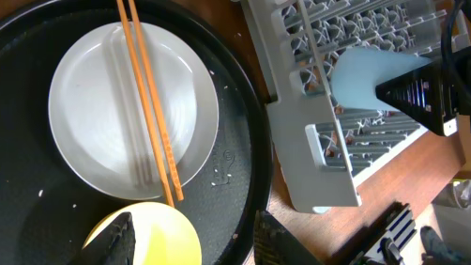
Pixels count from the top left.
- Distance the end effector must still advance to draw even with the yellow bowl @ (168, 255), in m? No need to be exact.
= 0.16
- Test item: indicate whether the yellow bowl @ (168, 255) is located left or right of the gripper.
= left
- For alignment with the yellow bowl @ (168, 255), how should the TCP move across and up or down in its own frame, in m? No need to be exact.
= left 0.03 and down 0.21
